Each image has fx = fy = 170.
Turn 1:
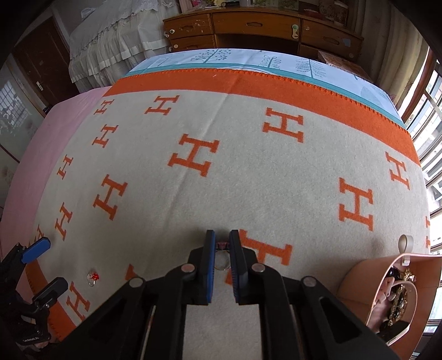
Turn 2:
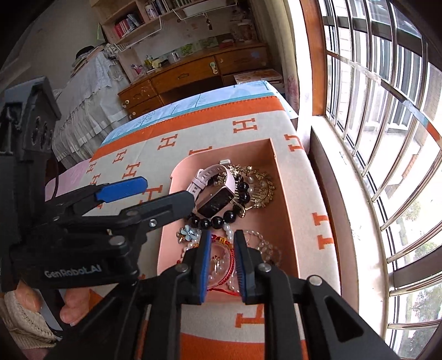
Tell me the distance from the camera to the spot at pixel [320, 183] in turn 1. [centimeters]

That's 13.7 cm.

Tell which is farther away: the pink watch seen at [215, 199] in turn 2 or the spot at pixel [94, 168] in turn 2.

The spot at pixel [94, 168] in turn 2 is the farther one.

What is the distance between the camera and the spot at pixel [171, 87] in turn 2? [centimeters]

Close to 101.6 cm.

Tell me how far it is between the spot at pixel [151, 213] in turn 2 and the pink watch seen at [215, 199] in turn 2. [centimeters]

approx 9.1 cm

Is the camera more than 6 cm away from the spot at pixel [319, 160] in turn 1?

Yes.

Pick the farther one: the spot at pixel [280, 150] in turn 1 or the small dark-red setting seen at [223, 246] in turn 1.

The spot at pixel [280, 150] in turn 1 is more distant.

